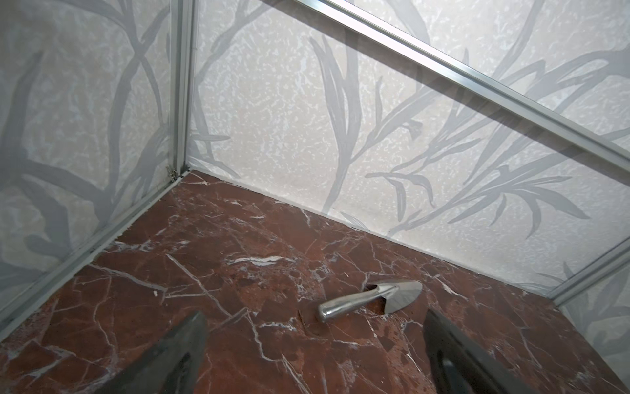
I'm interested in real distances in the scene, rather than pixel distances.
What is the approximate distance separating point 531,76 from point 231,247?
665 millimetres

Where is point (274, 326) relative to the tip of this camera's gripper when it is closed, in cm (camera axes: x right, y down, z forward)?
(-5.7, 13.0, 23.2)

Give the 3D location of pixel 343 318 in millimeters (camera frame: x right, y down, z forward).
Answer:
(50, 196, 378)

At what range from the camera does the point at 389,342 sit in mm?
374

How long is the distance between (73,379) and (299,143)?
472 mm

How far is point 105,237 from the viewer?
14.96 inches

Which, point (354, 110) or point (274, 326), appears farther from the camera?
point (354, 110)

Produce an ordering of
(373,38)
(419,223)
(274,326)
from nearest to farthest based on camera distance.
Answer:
(274,326)
(373,38)
(419,223)

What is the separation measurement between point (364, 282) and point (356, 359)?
14.4 centimetres

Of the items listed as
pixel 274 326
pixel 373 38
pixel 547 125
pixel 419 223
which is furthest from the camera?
pixel 419 223

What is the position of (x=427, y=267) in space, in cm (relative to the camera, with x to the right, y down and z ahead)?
(29.6, 17.5, 57.7)

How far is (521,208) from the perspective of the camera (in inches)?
23.29

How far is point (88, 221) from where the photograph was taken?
35.4 cm

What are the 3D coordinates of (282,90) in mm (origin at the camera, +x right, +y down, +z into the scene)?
(-68, -213, 478)

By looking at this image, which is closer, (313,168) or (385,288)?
(385,288)

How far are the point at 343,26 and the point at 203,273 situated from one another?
1.569 ft

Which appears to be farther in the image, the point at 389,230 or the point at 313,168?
the point at 389,230

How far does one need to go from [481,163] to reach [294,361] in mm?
569

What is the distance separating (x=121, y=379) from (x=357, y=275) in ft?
1.453

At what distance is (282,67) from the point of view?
0.456 metres

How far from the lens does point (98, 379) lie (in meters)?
0.224

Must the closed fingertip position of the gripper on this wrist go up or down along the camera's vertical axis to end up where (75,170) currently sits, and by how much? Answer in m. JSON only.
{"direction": "up", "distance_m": 0.085}

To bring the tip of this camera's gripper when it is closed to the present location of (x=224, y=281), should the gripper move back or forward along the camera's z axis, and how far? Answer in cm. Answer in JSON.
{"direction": "forward", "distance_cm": 25.6}

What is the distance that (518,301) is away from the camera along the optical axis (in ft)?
2.015

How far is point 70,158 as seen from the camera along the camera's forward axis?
11.73 inches

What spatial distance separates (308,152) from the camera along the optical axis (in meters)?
0.543

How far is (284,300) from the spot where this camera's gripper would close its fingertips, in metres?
0.294
